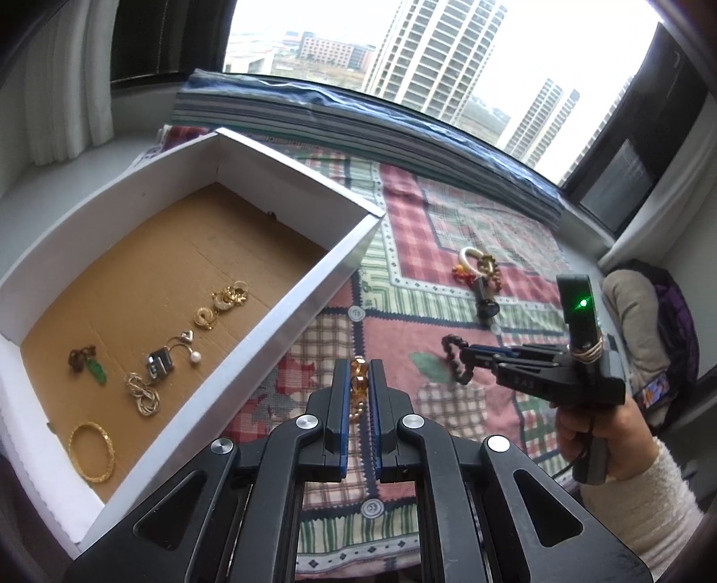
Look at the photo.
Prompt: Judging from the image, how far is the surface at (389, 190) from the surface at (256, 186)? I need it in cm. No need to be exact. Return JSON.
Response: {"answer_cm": 29}

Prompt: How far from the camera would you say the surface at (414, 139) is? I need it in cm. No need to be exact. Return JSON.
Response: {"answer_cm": 59}

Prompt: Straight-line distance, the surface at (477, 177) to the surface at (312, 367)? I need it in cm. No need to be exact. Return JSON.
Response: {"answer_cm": 66}

